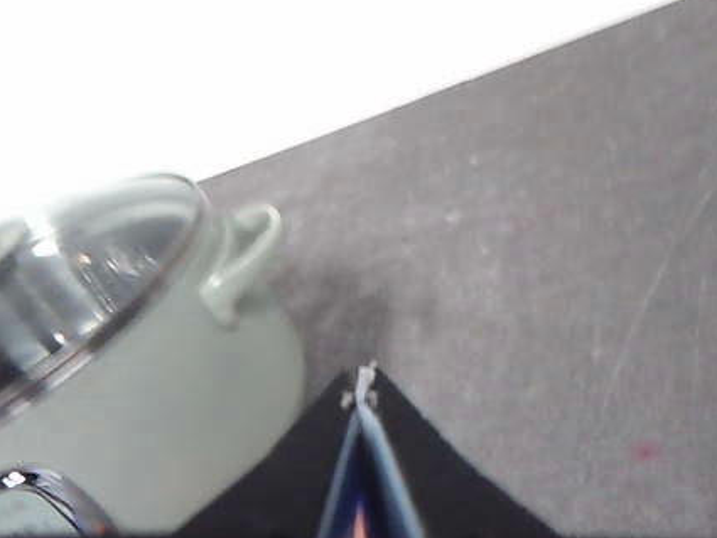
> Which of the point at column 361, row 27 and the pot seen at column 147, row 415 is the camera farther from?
point at column 361, row 27
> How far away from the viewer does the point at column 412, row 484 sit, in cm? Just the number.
9.0
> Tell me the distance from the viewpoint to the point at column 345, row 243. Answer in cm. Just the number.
60.2
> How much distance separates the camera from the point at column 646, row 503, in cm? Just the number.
30.8
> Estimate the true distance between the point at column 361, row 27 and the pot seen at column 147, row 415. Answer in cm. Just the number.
54.4
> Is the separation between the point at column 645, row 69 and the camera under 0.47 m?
no
